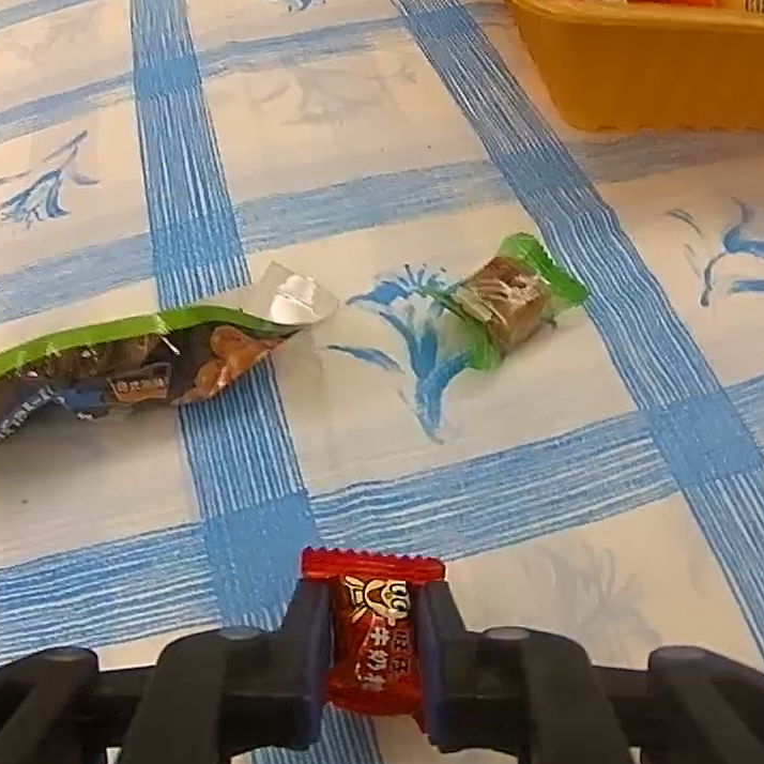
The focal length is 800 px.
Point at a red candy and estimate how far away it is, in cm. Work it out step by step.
Pixel: (376, 665)
Endpoints: (360, 713), (374, 553)
Size in pixels = sqrt((374 - 360)^2 + (713 - 553)^2) = 161 px
Physical size ≈ 3.2 cm
Distance from the camera = focal length * physical size / size in pixels = 800 * 3.2 / 161 = 15.9 cm
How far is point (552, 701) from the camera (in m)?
0.08
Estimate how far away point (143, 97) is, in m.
0.30
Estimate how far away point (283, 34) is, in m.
0.33
